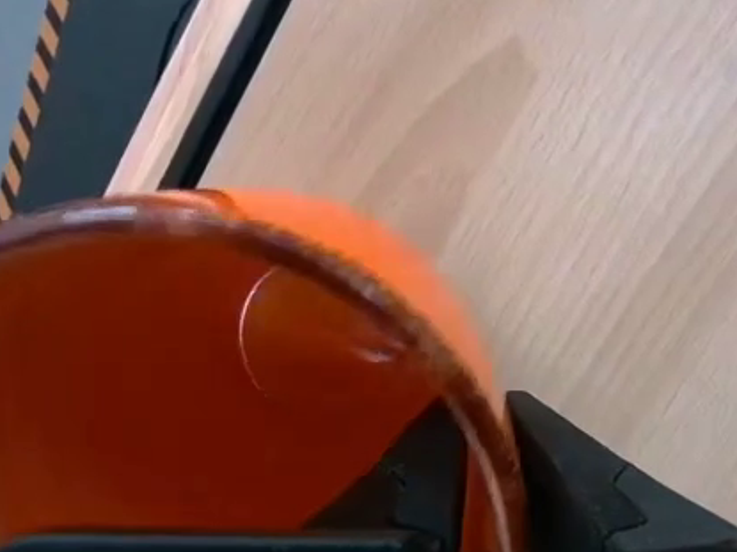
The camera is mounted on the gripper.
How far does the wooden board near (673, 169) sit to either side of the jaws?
5.7 cm to the right to line up with the wooden board near (673, 169).
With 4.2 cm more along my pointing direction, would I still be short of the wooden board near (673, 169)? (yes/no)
yes
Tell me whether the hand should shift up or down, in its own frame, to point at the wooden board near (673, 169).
In the gripper's frame, pointing straight at the wooden board near (673, 169) requires the gripper to move up.
